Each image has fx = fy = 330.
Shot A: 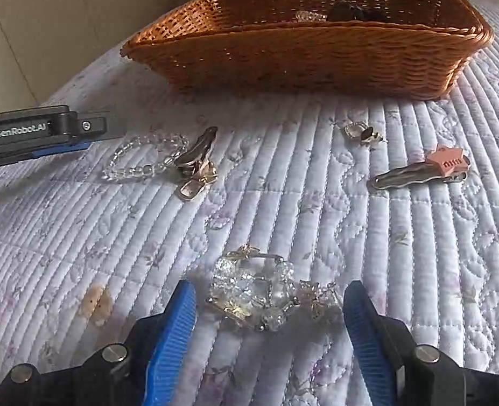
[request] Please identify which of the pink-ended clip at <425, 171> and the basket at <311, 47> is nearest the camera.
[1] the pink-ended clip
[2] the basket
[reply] 1
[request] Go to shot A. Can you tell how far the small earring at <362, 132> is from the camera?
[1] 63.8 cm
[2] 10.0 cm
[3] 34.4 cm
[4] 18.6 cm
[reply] 4
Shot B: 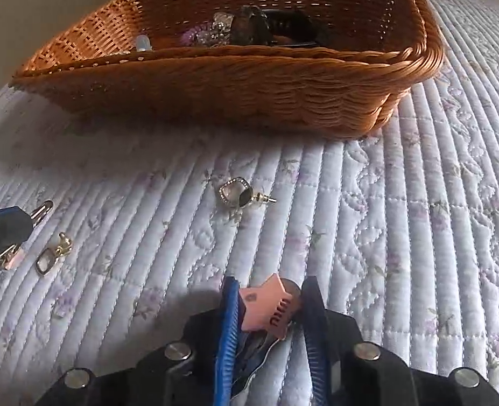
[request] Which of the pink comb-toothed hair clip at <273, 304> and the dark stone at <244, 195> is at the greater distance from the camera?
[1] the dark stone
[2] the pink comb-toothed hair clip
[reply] 1
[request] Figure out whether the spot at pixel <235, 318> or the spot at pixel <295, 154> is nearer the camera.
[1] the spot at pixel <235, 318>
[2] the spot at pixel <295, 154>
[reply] 1
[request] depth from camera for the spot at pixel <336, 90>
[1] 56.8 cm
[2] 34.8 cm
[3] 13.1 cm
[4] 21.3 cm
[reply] 3
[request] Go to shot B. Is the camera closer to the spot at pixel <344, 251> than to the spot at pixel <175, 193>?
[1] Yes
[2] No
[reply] 1
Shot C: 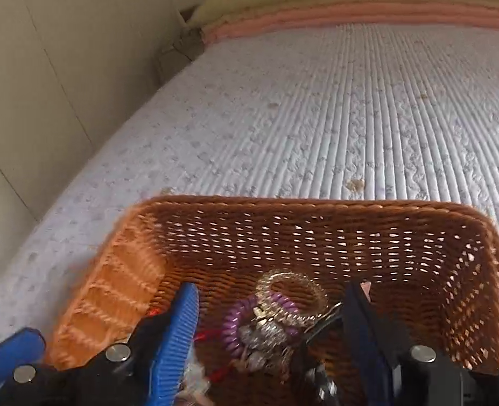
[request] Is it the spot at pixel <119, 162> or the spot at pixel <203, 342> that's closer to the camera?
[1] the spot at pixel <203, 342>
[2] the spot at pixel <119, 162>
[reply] 1
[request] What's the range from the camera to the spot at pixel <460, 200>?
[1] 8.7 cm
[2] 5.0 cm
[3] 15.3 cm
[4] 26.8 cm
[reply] 4
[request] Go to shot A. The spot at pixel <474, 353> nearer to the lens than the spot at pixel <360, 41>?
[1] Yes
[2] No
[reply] 1
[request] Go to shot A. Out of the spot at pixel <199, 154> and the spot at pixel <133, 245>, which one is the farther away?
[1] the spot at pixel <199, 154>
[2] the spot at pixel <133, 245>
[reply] 1
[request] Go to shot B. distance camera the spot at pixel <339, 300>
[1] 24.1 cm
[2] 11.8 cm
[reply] 2
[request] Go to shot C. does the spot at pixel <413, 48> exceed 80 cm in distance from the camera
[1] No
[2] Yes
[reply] 1
